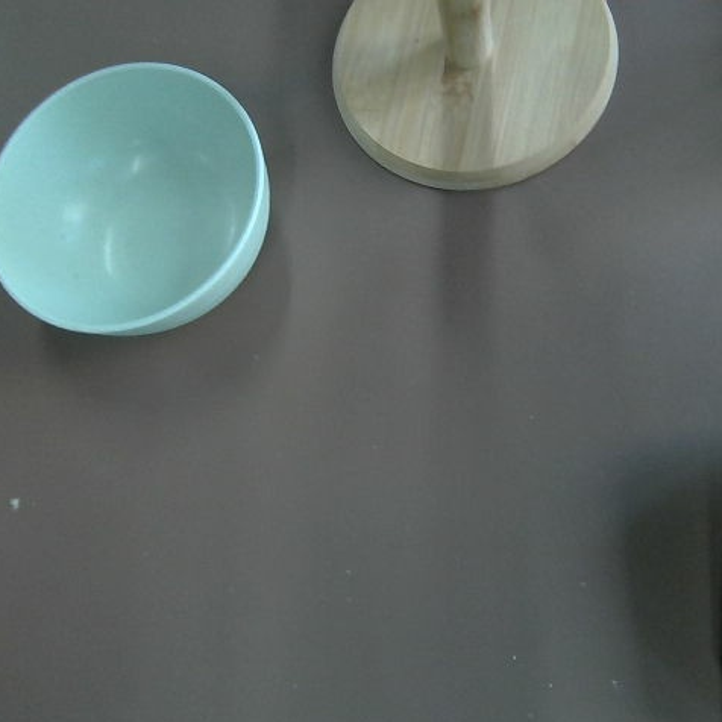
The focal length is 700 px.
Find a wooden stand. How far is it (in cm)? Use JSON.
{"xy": [466, 94], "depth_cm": 36.0}
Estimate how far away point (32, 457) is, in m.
0.36
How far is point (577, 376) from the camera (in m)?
0.33
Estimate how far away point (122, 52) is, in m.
0.41
